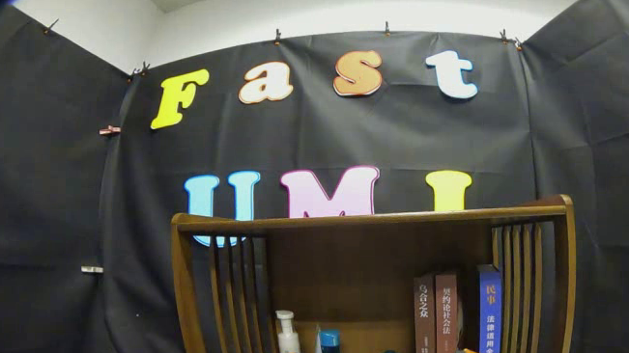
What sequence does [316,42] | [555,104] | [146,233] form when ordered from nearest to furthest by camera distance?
[555,104] < [146,233] < [316,42]

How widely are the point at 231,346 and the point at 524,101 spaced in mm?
1317

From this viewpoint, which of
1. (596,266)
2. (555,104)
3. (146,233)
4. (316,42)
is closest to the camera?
(596,266)

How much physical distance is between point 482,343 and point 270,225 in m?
0.435

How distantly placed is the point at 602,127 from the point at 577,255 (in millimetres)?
504

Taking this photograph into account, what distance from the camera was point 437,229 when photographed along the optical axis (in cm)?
65.9

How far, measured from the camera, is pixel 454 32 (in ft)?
3.952

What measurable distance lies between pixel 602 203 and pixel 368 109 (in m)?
0.882

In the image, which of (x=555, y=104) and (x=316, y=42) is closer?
(x=555, y=104)

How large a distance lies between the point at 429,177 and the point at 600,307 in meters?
0.762

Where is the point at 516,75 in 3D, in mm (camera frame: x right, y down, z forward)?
(782, -524, 1054)

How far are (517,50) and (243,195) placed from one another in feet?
4.382

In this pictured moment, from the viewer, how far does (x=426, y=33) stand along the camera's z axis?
3.932ft

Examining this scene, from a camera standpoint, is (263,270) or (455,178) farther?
(455,178)

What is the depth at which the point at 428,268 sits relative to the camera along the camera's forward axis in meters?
0.642

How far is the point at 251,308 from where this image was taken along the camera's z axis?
62.6 centimetres

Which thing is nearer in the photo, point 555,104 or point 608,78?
point 608,78

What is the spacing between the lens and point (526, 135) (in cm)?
97.9

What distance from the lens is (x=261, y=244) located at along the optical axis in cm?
73.6

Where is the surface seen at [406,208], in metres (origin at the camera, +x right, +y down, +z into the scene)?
(0.297, 0.118, 0.993)

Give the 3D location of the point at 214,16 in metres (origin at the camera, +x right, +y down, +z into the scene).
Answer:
(-0.627, -1.080, 1.550)

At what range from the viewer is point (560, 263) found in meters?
0.305

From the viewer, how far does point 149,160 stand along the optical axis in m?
1.267
